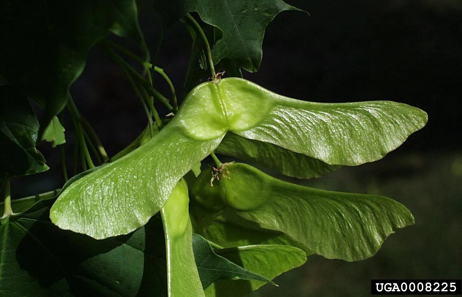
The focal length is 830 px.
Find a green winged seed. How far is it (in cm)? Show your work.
Position in the image: (205, 133)
Endpoints: (55, 202), (421, 111)
Apparent size = sqrt((421 - 55)^2 + (202 - 111)^2) = 377 px
Actual size ≈ 8.2 cm
Distance = focal length * actual size / apparent size = 830 * 8.2 / 377 = 18.1 cm
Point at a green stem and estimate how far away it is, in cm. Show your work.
Position in the image: (137, 77)
Endpoints: (102, 44), (172, 109)
Apparent size = sqrt((172 - 102)^2 + (109 - 44)^2) = 96 px
Actual size ≈ 2.2 cm
Distance = focal length * actual size / apparent size = 830 * 2.2 / 96 = 19.0 cm
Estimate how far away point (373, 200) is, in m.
0.195
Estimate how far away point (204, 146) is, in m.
0.178
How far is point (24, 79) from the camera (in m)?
0.159
